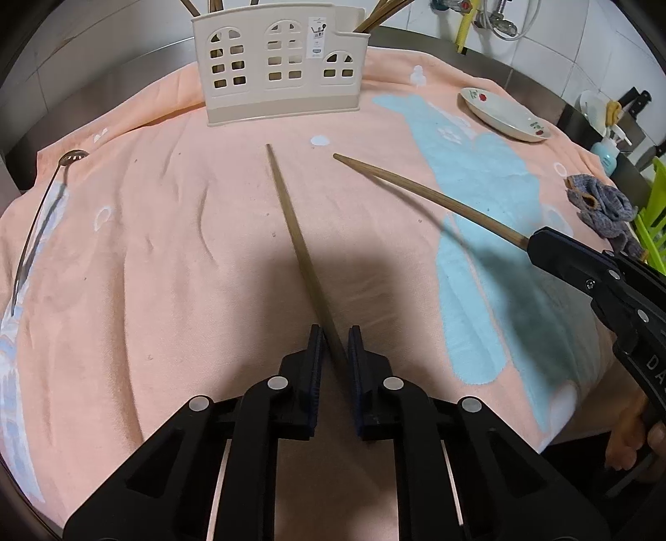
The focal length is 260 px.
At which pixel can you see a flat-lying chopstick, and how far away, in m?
[291,221], 0.165 m

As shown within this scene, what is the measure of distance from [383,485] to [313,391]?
6.8 cm

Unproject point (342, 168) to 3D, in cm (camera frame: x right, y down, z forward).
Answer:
(0.6, -8.4, 20.3)

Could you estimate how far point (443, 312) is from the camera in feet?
0.453

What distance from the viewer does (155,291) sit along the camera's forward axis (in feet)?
0.421

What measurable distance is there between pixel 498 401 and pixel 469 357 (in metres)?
0.034

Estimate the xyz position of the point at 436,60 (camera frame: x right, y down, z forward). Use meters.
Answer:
(0.186, -0.383, 0.326)

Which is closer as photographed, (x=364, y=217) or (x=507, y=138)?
(x=364, y=217)

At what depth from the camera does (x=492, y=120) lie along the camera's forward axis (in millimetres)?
295

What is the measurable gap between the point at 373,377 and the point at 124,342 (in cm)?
14.1

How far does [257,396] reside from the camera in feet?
0.231

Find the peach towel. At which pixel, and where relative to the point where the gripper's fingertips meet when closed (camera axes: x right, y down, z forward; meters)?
(167,250), offset (-0.113, -0.047, 0.014)

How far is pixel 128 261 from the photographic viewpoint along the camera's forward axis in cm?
13.6

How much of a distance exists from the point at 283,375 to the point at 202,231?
12.1 cm

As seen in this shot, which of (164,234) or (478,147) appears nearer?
(164,234)

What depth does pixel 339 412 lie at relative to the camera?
10.6 centimetres

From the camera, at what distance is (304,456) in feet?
0.305

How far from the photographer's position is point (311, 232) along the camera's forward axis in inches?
6.36

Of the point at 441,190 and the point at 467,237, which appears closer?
the point at 467,237
